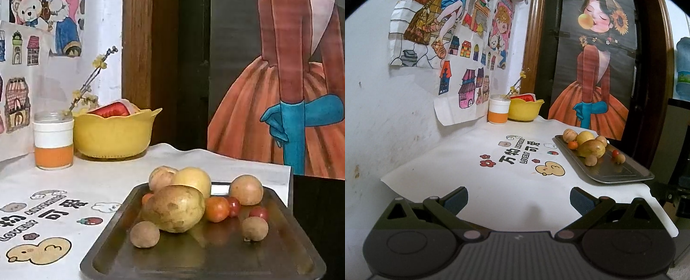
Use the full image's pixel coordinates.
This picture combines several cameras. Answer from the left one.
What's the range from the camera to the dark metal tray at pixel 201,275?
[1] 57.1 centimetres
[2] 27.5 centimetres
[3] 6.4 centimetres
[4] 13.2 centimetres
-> 2
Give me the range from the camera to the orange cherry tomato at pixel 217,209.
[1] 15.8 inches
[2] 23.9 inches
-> 1
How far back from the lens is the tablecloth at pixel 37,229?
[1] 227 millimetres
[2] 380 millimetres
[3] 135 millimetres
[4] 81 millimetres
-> 2
